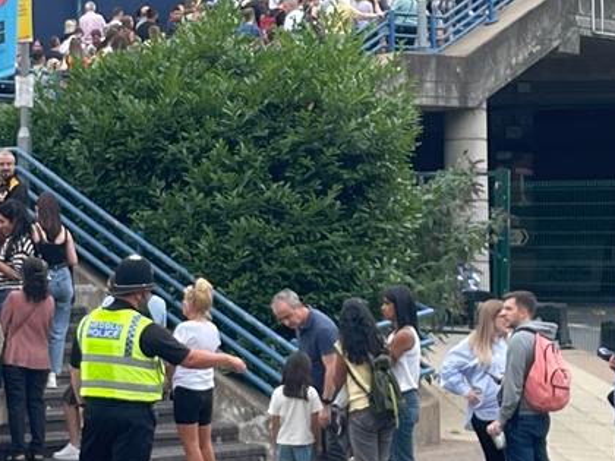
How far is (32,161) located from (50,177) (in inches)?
28.3

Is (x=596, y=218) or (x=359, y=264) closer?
(x=359, y=264)

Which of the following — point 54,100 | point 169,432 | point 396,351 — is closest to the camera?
point 396,351

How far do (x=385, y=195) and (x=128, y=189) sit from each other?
8.66ft

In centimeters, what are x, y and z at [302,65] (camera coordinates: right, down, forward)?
(-5, -167, 2026)

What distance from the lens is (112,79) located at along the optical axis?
21.0 meters

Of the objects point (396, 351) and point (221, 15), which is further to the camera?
point (221, 15)

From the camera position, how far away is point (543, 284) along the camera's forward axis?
99.9 ft

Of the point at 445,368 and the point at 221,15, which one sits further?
the point at 221,15

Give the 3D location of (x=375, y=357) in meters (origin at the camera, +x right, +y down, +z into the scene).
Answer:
(0.47, 0.89, 14.13)

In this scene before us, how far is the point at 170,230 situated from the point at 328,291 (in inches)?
66.7

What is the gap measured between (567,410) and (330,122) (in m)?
4.66

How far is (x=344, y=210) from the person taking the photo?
66.7 ft

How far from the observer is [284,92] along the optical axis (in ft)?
66.1

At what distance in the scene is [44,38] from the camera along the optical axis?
29716mm

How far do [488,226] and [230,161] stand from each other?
19.8 feet

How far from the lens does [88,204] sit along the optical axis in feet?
64.9

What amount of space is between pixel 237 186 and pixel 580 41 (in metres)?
15.9

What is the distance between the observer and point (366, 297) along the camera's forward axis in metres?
20.1

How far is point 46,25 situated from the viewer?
29739mm

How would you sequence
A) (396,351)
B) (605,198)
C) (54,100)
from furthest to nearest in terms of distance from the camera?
1. (605,198)
2. (54,100)
3. (396,351)

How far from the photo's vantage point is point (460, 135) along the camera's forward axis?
31.5 meters

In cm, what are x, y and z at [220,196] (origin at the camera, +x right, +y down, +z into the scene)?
(-86, -33, 1977)
